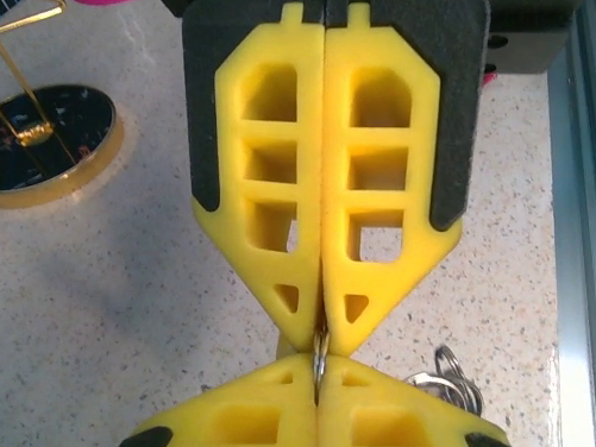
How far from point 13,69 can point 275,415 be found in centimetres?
44.0

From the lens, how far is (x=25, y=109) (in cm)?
46.8

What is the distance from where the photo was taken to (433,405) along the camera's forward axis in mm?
71

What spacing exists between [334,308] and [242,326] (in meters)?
0.250

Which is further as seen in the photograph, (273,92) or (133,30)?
(133,30)

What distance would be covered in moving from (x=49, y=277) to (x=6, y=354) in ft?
0.206

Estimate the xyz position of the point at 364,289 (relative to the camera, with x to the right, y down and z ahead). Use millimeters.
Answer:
(13, 12, 87)

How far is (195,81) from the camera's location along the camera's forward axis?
86 millimetres

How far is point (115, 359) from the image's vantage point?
322mm

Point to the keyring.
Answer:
(318,363)

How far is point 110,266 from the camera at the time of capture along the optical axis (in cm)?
36.9

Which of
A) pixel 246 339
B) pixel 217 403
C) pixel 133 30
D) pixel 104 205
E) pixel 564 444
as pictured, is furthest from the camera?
pixel 133 30

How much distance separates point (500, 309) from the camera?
0.316 metres

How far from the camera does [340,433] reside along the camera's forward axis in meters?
0.064

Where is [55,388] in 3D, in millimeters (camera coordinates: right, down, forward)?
(-162, 110, 314)

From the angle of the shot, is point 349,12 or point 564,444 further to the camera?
point 564,444

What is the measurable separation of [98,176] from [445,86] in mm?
413

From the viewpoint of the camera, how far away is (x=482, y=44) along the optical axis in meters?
0.073
